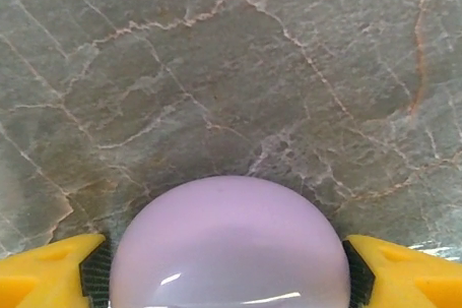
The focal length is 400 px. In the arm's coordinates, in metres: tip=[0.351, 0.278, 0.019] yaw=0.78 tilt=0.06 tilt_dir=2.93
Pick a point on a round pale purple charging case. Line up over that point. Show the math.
Round pale purple charging case: at (231, 264)
Going straight down, the gripper lands at: (226, 252)
Offset right in the image ≈ 0.002 m
Offset up in the image ≈ 0.009 m (as if seen from straight overhead; perspective puts the point's pixel below the landing spot)
Image right, in the arm's axes = (cos(yaw), sin(yaw)) = (cos(0.78), sin(0.78)) = (0.711, 0.703)
Image up, in the arm's axes = (-sin(yaw), cos(yaw)) = (-0.703, 0.711)
Move = offset right × image right + offset up × image up = 0.002 × (0.711, 0.703) + 0.009 × (-0.703, 0.711) = (-0.005, 0.008) m
Target = tip + move = (0.351, 0.278) + (-0.005, 0.008) = (0.346, 0.286) m
Length of the move = √((-0.005)² + 0.008²) = 0.009 m
Lined up to begin with (within 0.02 m)? 0.009 < 0.02, so yes
